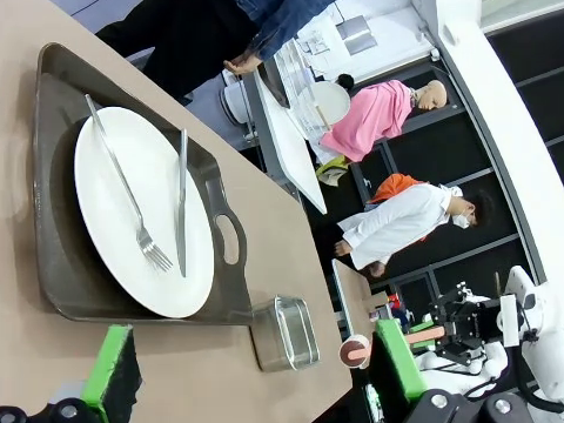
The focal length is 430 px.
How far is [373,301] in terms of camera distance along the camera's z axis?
2.916 meters

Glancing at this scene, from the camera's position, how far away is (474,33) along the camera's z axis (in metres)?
4.121

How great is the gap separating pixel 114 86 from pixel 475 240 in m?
4.516

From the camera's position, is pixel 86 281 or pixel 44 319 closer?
pixel 44 319

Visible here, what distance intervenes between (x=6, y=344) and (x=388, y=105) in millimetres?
2621

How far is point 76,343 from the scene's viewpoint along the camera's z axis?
31.6 centimetres

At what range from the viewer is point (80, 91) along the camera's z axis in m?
0.420

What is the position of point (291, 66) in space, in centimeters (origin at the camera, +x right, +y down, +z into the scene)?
(5.5, -69.7, 197.5)

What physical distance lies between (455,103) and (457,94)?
0.111 metres

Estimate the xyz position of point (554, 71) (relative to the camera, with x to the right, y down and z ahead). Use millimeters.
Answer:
(2953, -1497, 3778)

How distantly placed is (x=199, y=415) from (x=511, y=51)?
483.6 cm

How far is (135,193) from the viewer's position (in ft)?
1.504

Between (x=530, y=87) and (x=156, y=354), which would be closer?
(x=156, y=354)

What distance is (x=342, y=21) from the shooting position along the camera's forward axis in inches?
166.74

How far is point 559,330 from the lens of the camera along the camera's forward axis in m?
0.607

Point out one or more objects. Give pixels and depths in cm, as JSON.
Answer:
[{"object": "plate", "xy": [138, 215], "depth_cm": 44.1}]

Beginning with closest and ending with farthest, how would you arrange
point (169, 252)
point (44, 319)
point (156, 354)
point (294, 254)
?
point (44, 319) < point (156, 354) < point (169, 252) < point (294, 254)

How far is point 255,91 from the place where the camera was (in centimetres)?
150.3
